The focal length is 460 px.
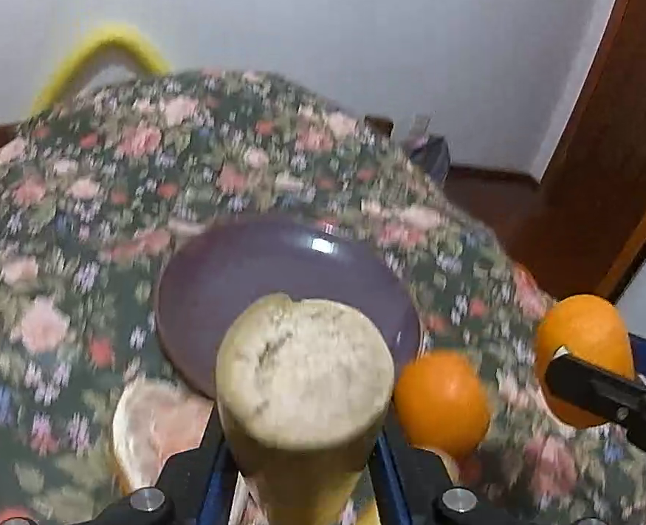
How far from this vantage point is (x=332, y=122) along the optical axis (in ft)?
2.339

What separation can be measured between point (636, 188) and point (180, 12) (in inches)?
77.56

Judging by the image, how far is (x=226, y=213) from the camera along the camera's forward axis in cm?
49.0

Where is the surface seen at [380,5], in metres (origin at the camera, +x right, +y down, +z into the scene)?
(0.215, -0.940, 1.460)

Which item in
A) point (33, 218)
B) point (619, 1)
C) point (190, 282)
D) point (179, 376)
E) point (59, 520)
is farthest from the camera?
point (619, 1)

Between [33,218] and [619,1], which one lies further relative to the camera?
[619,1]

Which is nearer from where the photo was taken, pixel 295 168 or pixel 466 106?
pixel 295 168

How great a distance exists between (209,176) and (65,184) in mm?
179

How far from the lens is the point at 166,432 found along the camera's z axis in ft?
0.724

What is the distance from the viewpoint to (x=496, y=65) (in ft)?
5.903

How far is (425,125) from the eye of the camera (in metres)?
1.899

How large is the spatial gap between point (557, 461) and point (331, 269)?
0.767 feet

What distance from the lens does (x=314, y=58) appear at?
1.528 meters

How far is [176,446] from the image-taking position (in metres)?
0.215

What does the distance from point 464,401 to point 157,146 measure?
0.503 m

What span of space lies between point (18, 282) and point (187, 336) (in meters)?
0.142

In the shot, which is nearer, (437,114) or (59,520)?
(59,520)

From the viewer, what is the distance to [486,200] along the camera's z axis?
82.78 inches

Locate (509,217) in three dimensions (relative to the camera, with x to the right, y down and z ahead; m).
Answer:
(0.894, -0.227, 2.055)

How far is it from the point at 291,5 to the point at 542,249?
4.836ft

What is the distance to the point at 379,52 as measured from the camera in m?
1.596

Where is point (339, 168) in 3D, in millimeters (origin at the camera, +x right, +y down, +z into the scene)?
(22, -128, 609)

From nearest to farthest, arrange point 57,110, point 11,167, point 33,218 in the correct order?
point 33,218
point 11,167
point 57,110
